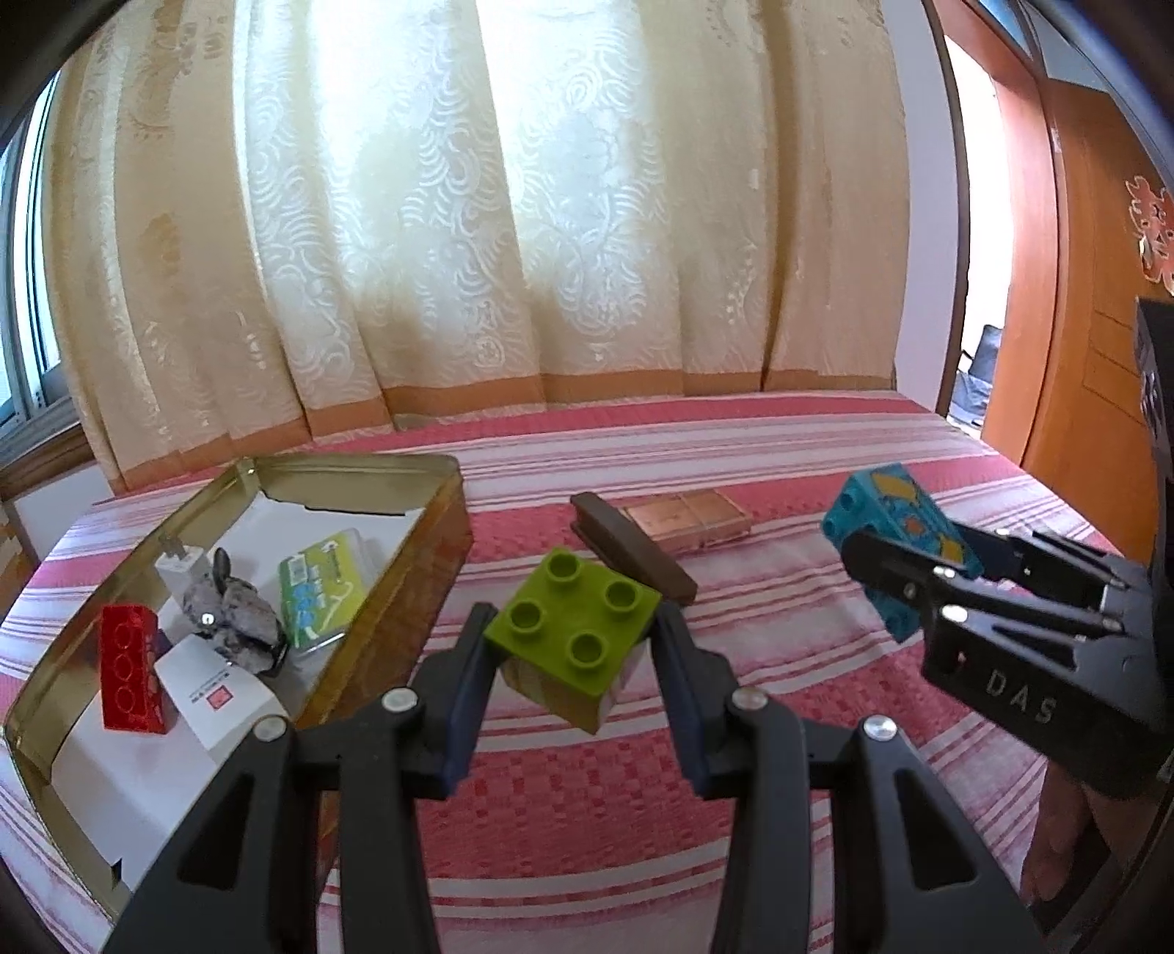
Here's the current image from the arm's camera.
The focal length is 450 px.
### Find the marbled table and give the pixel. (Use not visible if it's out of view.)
not visible

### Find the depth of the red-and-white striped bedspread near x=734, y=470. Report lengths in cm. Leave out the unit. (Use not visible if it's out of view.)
33.4

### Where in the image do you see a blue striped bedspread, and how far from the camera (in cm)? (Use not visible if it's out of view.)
not visible

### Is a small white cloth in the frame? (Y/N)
N

